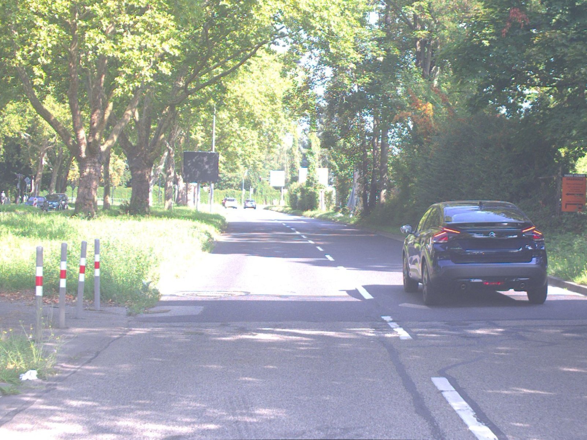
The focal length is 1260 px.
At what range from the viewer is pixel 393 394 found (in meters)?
9.76

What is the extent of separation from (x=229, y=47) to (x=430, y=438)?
48.3 m

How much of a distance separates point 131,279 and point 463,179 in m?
20.1

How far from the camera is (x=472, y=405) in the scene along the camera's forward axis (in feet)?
30.4

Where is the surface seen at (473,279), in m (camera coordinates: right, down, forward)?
(2.44, 0.80, 17.05)

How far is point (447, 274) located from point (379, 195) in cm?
5116

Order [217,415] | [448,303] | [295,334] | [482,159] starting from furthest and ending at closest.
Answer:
[482,159]
[448,303]
[295,334]
[217,415]

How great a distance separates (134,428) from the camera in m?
8.45

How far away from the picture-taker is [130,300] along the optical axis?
18604 millimetres

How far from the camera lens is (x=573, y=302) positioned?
61.7ft

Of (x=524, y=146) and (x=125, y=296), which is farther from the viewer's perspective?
(x=524, y=146)

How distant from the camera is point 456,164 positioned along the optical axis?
38.7m

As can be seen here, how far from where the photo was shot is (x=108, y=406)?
9.32 m

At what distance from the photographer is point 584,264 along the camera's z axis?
72.1 feet

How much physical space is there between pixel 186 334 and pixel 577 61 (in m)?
16.1

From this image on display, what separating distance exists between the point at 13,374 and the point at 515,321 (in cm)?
745

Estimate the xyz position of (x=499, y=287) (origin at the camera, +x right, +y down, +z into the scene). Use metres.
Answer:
(2.78, 0.91, 16.88)

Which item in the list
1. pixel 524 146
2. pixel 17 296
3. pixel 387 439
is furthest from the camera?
pixel 524 146

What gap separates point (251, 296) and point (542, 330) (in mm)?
6527

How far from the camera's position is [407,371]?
11052mm

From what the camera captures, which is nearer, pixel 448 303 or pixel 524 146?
pixel 448 303

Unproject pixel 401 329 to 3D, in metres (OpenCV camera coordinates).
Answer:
(1.27, 1.28, 14.85)

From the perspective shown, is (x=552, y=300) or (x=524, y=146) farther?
(x=524, y=146)
